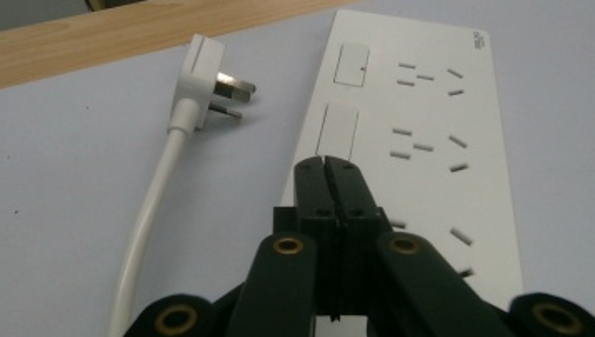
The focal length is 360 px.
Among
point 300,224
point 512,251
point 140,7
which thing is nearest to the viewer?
point 300,224

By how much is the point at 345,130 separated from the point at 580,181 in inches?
4.66

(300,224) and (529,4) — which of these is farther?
(529,4)

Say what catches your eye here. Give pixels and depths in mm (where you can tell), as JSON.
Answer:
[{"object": "round white cable", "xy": [149, 209]}, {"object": "rectangular switch panel", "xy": [335, 129], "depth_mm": 154}]

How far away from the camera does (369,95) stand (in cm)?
16.7

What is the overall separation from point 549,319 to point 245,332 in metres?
0.047

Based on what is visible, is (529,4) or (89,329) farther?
(529,4)

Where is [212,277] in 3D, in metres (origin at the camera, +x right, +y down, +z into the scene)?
(-0.034, 0.043, 0.142)

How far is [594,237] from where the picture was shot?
0.158 metres

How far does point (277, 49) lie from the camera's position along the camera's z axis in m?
0.223

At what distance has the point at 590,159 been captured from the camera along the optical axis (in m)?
0.183

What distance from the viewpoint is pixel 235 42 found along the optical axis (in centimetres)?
22.7

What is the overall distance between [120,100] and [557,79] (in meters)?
0.251

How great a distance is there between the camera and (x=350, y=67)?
6.96 inches

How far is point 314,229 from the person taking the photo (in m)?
0.081

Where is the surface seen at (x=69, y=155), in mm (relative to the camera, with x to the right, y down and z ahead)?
(-111, -6, 172)

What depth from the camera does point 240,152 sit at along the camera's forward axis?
178 mm

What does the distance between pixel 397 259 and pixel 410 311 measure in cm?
1.2
